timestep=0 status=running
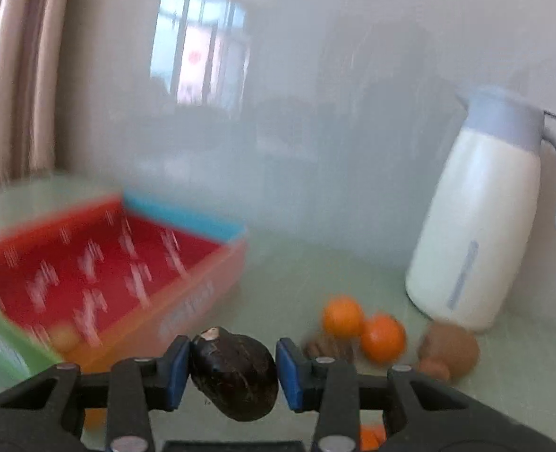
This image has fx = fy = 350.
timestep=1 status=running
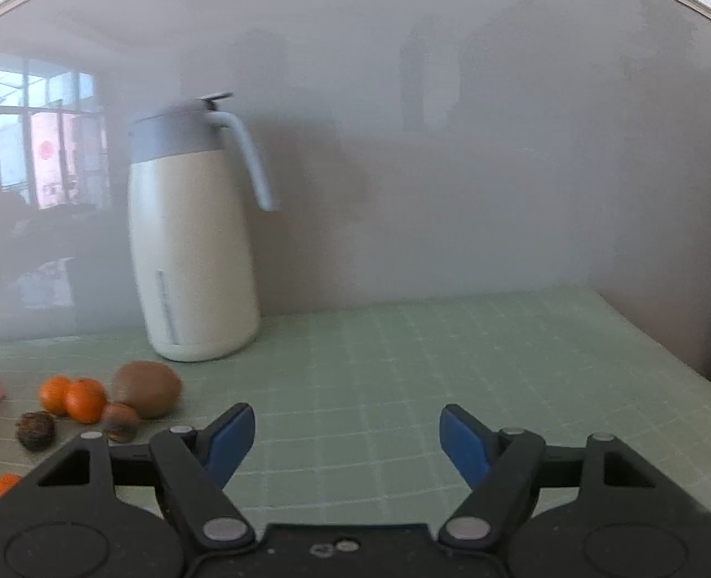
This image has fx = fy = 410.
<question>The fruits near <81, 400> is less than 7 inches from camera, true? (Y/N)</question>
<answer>N</answer>
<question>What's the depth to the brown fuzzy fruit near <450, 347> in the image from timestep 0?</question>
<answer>~10.2 inches</answer>
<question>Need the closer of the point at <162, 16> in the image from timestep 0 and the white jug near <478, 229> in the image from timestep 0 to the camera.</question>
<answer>the white jug near <478, 229> in the image from timestep 0</answer>
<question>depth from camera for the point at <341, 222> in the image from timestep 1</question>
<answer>~20.0 inches</answer>
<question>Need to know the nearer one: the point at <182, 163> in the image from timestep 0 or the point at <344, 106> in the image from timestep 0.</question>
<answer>the point at <344, 106> in the image from timestep 0</answer>
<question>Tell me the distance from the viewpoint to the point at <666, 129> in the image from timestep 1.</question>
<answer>~19.7 inches</answer>
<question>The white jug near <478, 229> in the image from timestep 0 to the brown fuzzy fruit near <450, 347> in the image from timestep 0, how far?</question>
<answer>~5.2 inches</answer>
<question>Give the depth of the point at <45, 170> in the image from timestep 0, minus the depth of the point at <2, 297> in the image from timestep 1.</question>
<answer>6.5 inches</answer>
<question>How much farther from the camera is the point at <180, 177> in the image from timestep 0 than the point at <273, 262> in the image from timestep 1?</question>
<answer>3.2 inches</answer>
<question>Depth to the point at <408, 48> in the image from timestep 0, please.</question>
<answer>~16.6 inches</answer>
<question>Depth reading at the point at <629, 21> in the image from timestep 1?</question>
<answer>~17.4 inches</answer>
